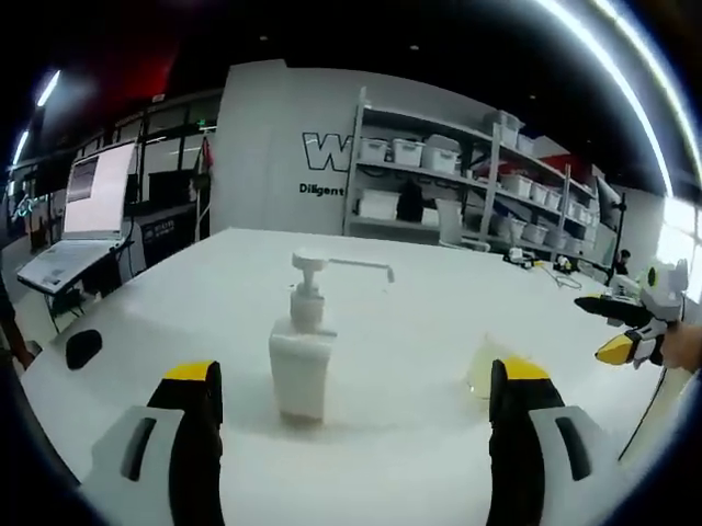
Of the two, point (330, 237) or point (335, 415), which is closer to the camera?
point (335, 415)

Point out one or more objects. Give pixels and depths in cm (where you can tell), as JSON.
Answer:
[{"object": "cup", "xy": [483, 373], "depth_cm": 27.6}, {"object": "bottle", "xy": [299, 362], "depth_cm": 19.4}, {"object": "laptop", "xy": [82, 219]}]

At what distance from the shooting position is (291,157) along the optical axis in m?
2.333

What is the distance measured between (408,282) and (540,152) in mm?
3655

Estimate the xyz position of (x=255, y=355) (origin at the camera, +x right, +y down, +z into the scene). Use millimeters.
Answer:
(-158, 143, 317)

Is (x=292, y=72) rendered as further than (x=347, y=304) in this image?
Yes

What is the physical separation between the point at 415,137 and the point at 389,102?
0.520 metres

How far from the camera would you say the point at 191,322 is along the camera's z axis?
13.87 inches

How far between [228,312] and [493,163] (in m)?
2.596

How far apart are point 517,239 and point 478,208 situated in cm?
63.1

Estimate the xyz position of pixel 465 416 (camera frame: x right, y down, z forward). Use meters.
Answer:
(0.148, 0.207, 0.237)

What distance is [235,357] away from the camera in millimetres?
301

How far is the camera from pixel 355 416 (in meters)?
0.240

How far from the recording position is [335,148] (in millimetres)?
2334

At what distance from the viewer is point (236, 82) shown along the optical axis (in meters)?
1.928

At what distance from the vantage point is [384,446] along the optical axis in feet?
0.656

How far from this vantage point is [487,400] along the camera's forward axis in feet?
0.858

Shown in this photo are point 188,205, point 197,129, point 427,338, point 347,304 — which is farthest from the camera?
point 197,129
